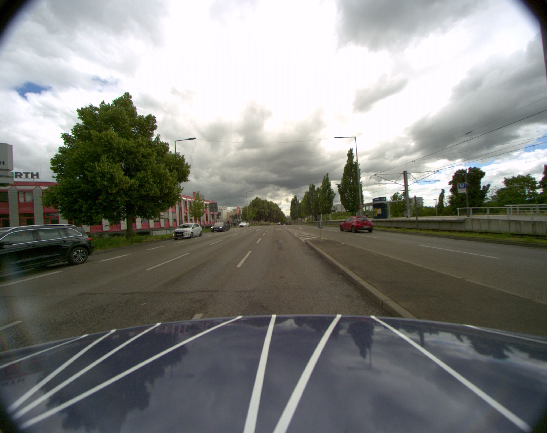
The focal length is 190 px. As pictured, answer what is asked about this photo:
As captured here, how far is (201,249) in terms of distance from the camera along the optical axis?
11.2 m

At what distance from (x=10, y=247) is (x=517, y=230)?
26.0m

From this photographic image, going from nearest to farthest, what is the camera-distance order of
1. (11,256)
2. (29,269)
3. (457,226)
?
1. (11,256)
2. (29,269)
3. (457,226)

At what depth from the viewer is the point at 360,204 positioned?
83.8ft

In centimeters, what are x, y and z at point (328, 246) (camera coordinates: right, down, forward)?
(270, 139, 965)

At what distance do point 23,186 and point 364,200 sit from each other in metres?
44.7

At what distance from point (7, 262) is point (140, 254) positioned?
4.58m

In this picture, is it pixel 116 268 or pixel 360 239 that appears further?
pixel 360 239

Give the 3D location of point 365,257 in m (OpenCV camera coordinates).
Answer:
(3.29, 1.40, 6.96)

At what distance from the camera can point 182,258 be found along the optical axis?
850 cm

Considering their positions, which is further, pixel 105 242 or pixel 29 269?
pixel 105 242

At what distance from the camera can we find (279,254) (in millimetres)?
8692

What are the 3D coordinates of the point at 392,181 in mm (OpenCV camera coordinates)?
(15634, -4979, 25501)

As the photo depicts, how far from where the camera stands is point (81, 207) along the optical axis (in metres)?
12.9

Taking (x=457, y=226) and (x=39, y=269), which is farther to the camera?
(x=457, y=226)

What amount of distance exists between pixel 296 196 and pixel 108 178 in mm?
66681

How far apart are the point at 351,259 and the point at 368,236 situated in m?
9.05

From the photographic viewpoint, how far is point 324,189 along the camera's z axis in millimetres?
36695

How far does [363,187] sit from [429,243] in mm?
16990

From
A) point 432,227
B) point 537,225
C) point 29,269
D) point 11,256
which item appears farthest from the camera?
point 432,227

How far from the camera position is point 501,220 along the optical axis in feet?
47.1

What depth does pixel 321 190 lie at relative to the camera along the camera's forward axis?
139ft

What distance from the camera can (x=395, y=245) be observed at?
32.8 feet
